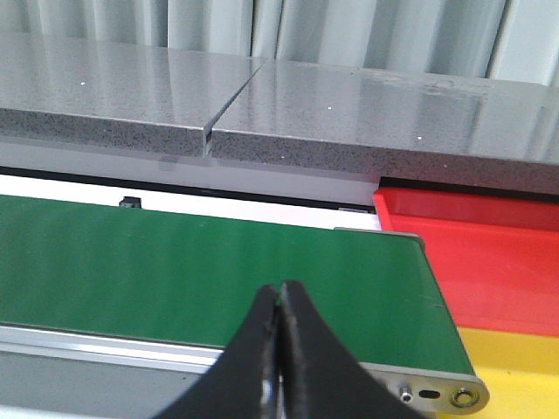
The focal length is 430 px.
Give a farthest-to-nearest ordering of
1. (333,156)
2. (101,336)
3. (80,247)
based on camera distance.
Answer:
(333,156) → (80,247) → (101,336)

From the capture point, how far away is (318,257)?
12.92 inches

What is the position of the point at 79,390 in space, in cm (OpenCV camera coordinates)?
(-12.4, 11.6, 26.3)

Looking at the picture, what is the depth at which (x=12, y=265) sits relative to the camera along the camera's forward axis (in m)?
0.294

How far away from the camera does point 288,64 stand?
973 millimetres

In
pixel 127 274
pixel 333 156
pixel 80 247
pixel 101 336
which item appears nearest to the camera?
pixel 101 336

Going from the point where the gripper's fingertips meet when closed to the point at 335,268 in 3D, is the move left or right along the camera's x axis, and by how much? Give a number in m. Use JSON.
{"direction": "right", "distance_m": 0.039}

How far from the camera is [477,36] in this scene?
96.8cm

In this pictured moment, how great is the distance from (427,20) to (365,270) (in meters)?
0.829

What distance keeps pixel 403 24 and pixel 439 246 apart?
2.202 ft

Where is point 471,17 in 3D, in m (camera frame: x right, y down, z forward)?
(0.422, -0.407, 0.962)

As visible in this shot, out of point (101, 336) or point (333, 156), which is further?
point (333, 156)

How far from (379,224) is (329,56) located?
62.3cm

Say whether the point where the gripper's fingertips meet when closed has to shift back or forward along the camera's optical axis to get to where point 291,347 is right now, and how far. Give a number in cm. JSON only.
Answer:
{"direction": "back", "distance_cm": 3.3}

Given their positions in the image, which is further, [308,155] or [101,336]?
[308,155]

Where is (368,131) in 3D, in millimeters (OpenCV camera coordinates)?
(111, -89, 550)

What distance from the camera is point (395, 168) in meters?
0.506

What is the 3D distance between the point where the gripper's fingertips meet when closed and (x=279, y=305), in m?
0.020

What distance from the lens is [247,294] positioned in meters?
0.285

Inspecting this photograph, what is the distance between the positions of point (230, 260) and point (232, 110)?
0.321m

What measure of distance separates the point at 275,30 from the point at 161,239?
0.777 meters

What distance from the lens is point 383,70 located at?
3.268ft

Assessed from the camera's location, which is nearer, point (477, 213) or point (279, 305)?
point (279, 305)

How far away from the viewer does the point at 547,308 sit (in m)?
0.401

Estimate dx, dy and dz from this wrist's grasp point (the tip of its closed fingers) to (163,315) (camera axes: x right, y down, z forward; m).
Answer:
(-0.073, 0.038, 0.145)

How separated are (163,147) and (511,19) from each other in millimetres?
828

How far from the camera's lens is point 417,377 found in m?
0.234
